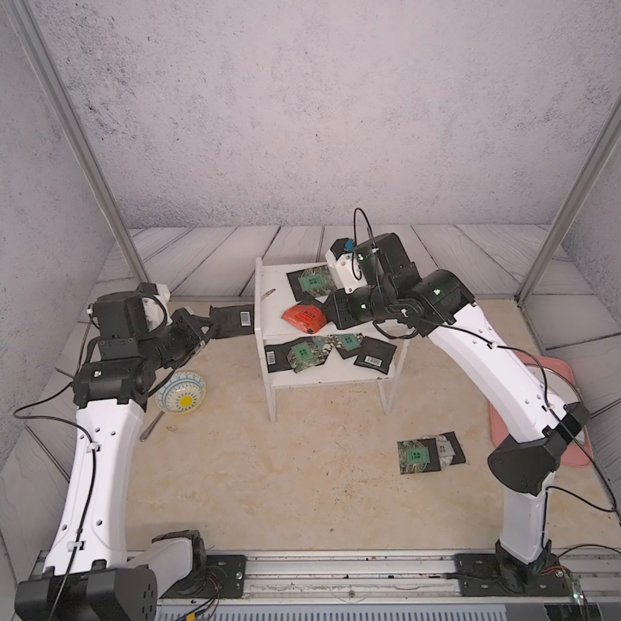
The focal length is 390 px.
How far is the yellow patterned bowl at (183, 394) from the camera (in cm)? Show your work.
Real size ~ 11.6 cm
Edges: (166, 411), (200, 377)
Size in pixels = sqrt((200 - 166)**2 + (411 - 377)**2) = 48 px
Depth = focal length * real size / size in pixels = 390 * 11.6 / 48 = 94.2 cm
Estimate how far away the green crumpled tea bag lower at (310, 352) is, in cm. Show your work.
Real size ~ 11.4 cm
Edges: (287, 361), (333, 343)
Size in pixels = sqrt((333 - 287)**2 + (361 - 343)**2) = 49 px
Depth = focal length * real size / size in pixels = 390 * 11.4 / 49 = 90.7 cm
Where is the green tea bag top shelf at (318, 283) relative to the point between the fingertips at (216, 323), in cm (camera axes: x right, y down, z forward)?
19.0, -8.3, 6.9
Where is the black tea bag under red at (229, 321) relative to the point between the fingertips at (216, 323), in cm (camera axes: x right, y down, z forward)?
2.5, -0.5, 0.2
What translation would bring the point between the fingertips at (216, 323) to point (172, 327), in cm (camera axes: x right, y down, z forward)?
-4.4, 0.7, -9.9
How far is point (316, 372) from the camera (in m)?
0.87
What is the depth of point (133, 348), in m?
0.53
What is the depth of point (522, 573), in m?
0.64
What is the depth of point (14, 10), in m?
0.70
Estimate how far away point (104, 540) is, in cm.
39.0
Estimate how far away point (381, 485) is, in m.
0.87
